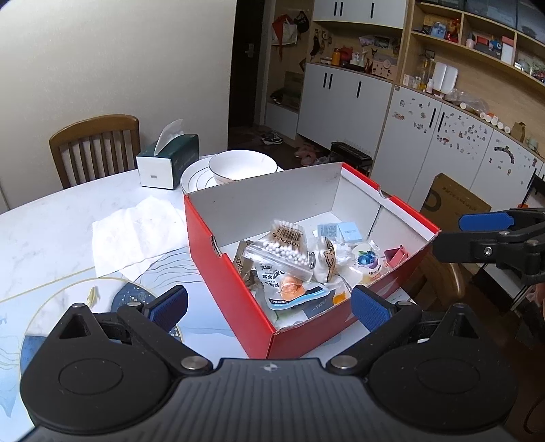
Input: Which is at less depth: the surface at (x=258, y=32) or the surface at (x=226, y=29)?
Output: That would be the surface at (x=226, y=29).
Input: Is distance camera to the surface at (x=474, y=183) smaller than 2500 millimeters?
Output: yes
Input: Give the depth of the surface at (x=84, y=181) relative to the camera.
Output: The camera is 999 millimeters from the surface at (x=84, y=181).
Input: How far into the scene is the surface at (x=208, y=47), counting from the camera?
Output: The surface at (x=208, y=47) sits about 995 millimeters away.
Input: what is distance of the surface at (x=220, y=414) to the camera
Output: Around 41 millimeters.
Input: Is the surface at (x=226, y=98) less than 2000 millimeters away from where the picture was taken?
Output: yes
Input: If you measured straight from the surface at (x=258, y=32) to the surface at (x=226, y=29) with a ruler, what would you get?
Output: 1973 millimeters or so.
